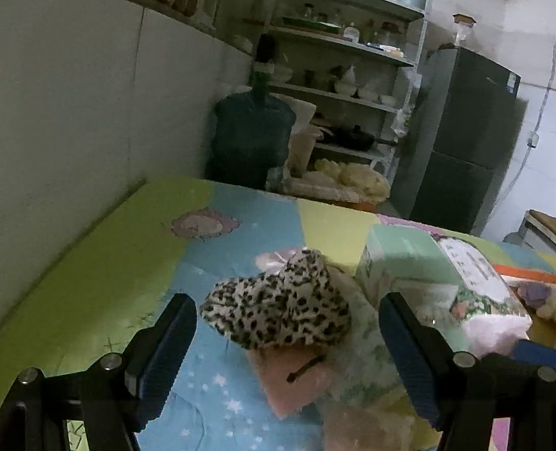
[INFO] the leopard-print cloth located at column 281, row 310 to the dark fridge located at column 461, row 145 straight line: 203.3 cm.
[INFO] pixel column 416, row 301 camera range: 22.3 cm.
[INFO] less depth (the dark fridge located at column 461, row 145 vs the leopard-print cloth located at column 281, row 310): The leopard-print cloth.
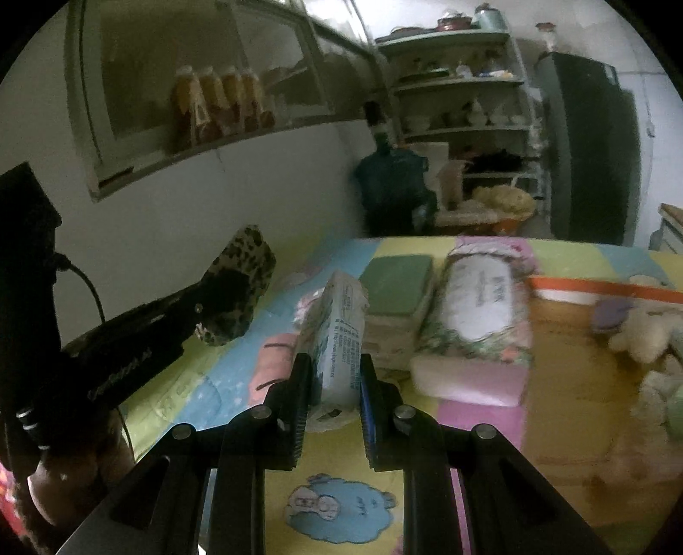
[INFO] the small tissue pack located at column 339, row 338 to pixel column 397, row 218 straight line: 93.5 cm.
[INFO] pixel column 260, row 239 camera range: 17.8 cm.
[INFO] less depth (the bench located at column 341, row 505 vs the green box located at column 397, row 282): The bench.
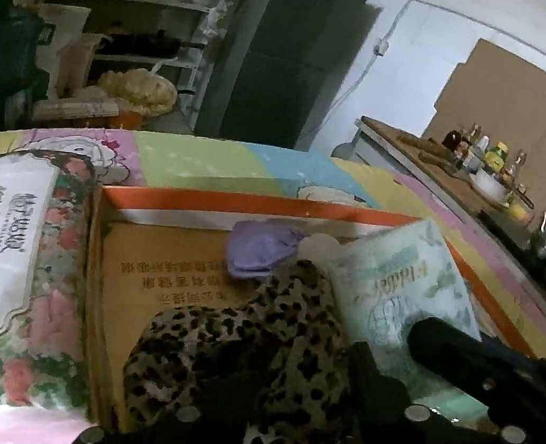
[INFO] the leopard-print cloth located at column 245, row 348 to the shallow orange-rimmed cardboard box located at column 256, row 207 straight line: 12.2 cm.
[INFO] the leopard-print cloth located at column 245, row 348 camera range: 11.3 cm.
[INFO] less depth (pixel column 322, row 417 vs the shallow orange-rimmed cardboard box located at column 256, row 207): Pixel column 322, row 417.
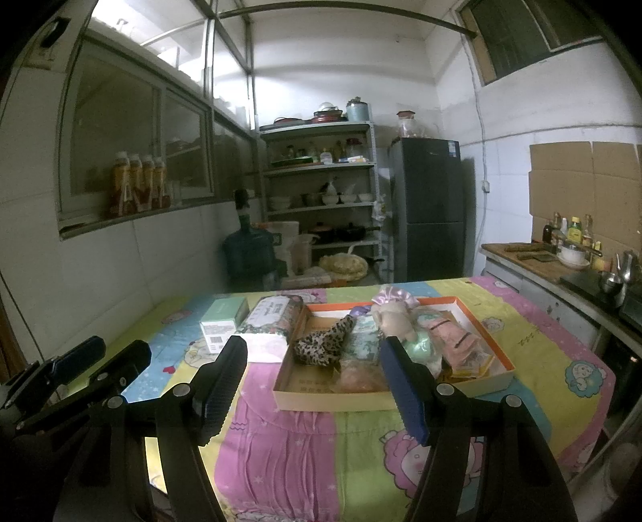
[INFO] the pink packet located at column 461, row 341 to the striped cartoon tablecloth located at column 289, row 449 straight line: 23.4 cm.
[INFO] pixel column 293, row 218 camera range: 225.4 cm.
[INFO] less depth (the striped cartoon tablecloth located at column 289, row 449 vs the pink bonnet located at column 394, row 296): The striped cartoon tablecloth.
